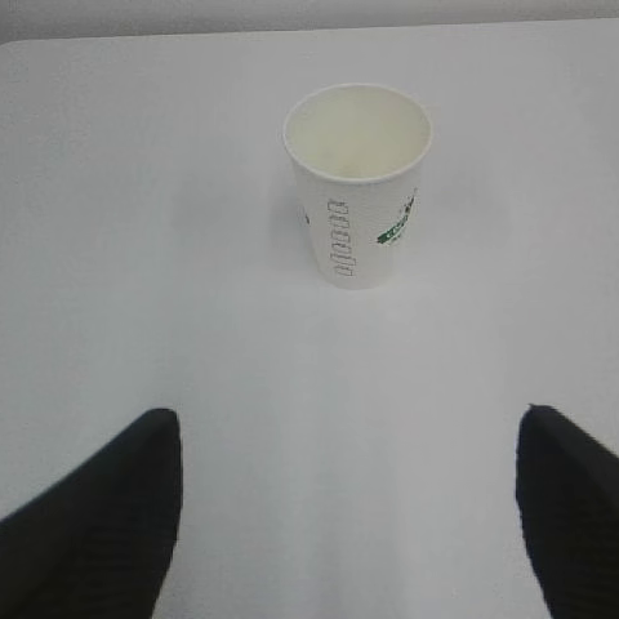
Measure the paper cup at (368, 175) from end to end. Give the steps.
Real size ≈ 12.3 cm
Edge pixels: (344, 85), (393, 267)
Apparent size = √((393 - 344)² + (267 - 85)²) = 188 px
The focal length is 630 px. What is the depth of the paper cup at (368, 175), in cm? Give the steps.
Depth = focal length · real size / apparent size = 630 · 12.3 / 188 = 41.2 cm
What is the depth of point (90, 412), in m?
0.385
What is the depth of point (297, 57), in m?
0.614
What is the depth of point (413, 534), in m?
0.336
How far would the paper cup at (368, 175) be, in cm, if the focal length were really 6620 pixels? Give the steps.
Depth = focal length · real size / apparent size = 6620 · 12.3 / 188 = 433.1 cm
